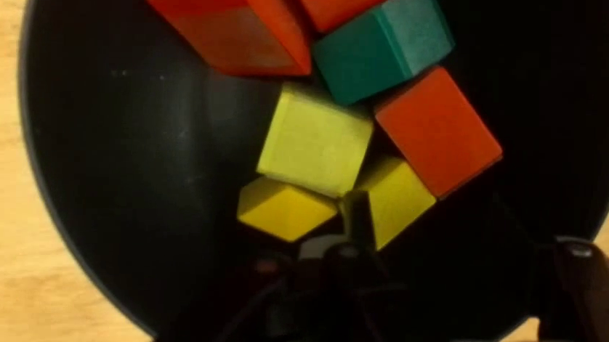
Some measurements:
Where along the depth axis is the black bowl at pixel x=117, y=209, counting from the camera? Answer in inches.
6.3 in
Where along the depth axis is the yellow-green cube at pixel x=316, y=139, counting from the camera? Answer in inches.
7.0 in
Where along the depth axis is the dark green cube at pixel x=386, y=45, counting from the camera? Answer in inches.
6.3 in
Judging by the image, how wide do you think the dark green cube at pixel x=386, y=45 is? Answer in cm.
2.4 cm
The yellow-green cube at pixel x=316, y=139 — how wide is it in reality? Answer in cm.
3.3 cm
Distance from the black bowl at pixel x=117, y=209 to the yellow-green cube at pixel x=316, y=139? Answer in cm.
6.6 cm
